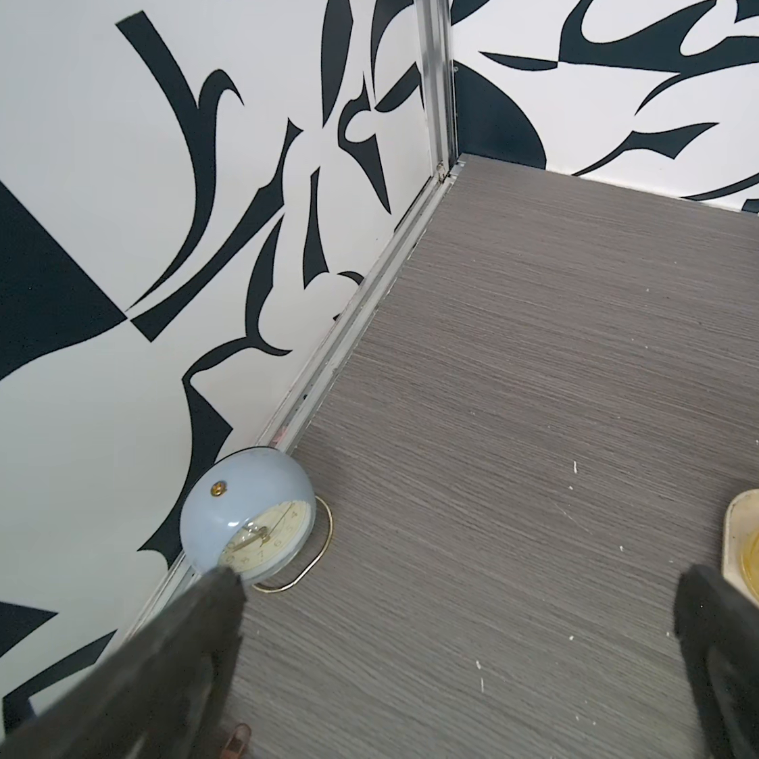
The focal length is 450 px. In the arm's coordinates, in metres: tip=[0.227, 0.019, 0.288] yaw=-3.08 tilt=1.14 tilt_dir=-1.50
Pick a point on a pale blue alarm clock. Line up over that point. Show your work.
Pale blue alarm clock: at (247, 509)
Going straight down, the gripper lands at: (463, 685)
Gap right in the picture ≈ -0.137 m
Gap up in the picture ≈ 0.084 m
Picture right, in the arm's axes = (cos(yaw), sin(yaw)) = (cos(-3.08), sin(-3.08)) = (-0.998, -0.062)
Picture up, in the arm's axes = (-sin(yaw), cos(yaw)) = (0.062, -0.998)
Move = gap right * picture right + gap up * picture up = -0.137 * (-0.998, -0.062) + 0.084 * (0.062, -0.998) = (0.142, -0.075) m
New position = tip + move = (0.227, 0.019) + (0.142, -0.075) = (0.369, -0.056) m
Distance to move = sqrt(0.142^2 + (-0.075)^2) = 0.161 m
Lined up to begin with (within 0.02 m)? 0.161 >= 0.02, so no
